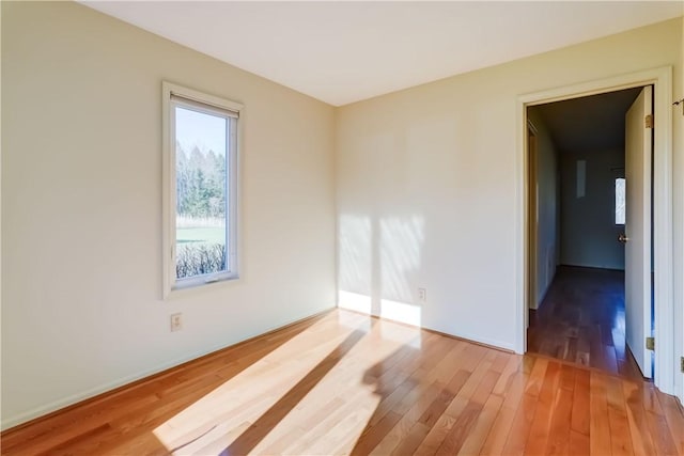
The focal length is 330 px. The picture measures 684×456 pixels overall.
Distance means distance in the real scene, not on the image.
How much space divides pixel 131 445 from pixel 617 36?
3807mm

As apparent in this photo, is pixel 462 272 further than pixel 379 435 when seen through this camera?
Yes

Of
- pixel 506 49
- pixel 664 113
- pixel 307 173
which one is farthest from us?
pixel 307 173

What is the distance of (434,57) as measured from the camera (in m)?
2.61

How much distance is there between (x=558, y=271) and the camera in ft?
20.7

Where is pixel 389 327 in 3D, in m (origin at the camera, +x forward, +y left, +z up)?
(3.32, -0.47, -0.99)

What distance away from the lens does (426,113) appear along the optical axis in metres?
3.17

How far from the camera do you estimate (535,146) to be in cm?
390

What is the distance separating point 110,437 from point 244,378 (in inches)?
30.8

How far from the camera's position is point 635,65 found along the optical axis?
7.27 feet

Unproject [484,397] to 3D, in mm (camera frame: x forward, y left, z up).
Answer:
(2072, -884, -1053)

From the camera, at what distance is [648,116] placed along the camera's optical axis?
7.32 ft

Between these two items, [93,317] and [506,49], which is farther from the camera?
[506,49]

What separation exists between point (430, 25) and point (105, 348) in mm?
2930

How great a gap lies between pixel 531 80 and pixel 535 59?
0.52ft

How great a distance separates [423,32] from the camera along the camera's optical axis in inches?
88.8

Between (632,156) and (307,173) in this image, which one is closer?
(632,156)

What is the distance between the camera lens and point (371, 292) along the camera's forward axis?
3.67m

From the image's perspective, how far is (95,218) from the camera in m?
2.05

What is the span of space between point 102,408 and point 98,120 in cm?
173

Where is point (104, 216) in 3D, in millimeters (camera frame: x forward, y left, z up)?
(2092, 1487, 74)

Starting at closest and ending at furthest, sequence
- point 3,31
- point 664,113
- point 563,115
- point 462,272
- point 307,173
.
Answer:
point 3,31 < point 664,113 < point 462,272 < point 307,173 < point 563,115

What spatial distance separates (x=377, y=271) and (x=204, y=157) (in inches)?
80.3
